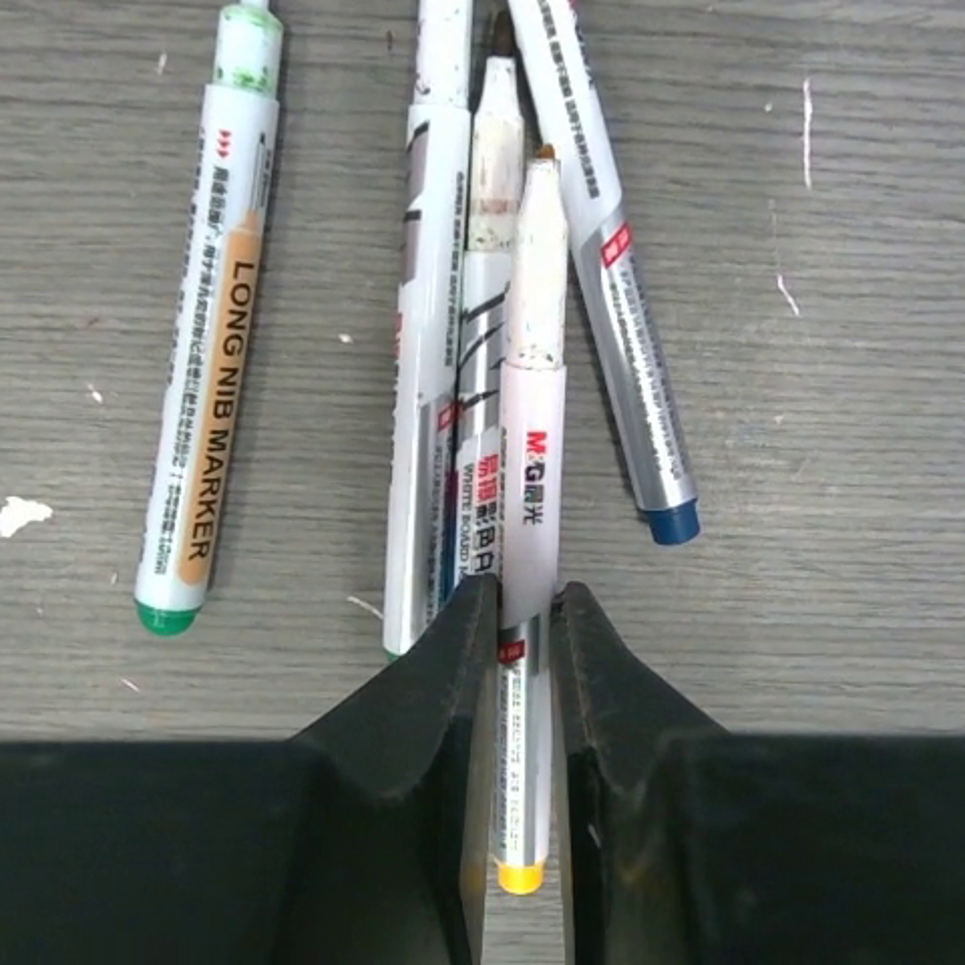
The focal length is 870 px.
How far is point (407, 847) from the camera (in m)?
0.052
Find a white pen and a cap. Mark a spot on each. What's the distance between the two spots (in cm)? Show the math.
White pen: at (533, 362), depth ≈ 13.8 cm
Cap: at (676, 527), depth ≈ 15.2 cm
Offset in the image plane ≈ 3.6 cm
Depth offset = 15.2 − 13.8 = 1.4 cm
Straight-line distance = √(offset in the image plane² + depth offset²) = √(3.6² + 1.4²) = 3.9 cm
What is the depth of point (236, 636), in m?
0.164
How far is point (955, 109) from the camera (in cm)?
14.5
